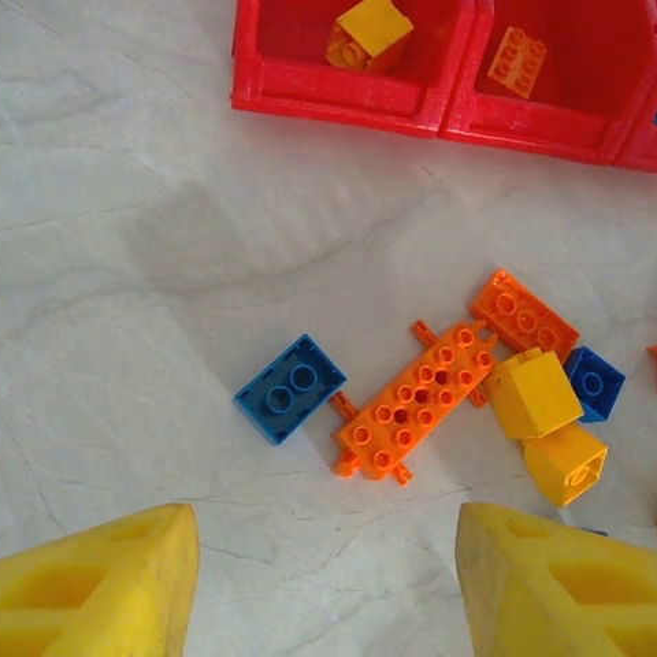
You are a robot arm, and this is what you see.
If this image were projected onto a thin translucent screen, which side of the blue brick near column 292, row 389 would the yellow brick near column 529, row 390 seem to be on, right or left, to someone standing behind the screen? Left
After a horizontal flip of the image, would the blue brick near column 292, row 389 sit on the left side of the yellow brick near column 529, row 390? No
